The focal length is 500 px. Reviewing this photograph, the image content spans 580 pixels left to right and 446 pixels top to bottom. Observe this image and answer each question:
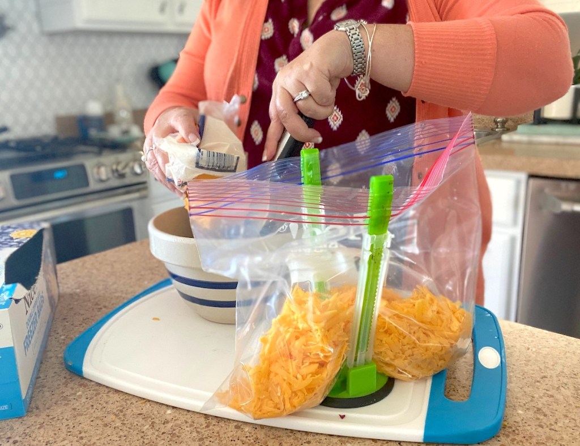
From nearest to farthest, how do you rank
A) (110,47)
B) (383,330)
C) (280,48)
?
(383,330), (280,48), (110,47)

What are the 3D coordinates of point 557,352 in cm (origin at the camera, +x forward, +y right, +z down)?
(56, 30, 15)

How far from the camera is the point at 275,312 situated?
0.44 metres

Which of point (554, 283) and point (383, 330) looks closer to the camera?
point (383, 330)

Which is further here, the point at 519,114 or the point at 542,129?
the point at 542,129

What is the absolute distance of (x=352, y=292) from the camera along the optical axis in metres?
0.45

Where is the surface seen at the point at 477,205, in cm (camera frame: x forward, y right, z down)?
(53, 20, -2)

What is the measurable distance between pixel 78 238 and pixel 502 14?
1777 mm

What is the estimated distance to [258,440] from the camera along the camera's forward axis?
0.44m

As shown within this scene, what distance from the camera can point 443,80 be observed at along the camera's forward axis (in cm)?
57

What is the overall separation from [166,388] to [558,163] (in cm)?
126

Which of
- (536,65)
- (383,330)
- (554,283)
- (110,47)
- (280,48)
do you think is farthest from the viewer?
(110,47)

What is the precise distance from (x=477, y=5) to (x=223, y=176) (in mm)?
383

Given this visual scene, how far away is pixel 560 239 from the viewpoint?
1.47 metres

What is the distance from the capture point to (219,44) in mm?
832

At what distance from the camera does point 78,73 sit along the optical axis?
94.6 inches

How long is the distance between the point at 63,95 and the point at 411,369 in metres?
2.34

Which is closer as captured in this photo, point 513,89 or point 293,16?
point 513,89

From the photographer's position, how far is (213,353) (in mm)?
562

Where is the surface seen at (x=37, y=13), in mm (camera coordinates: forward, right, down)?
(2229, -1117, -927)

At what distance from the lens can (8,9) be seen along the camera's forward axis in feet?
7.07

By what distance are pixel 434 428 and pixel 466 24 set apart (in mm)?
422

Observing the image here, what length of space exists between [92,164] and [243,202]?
1728 millimetres
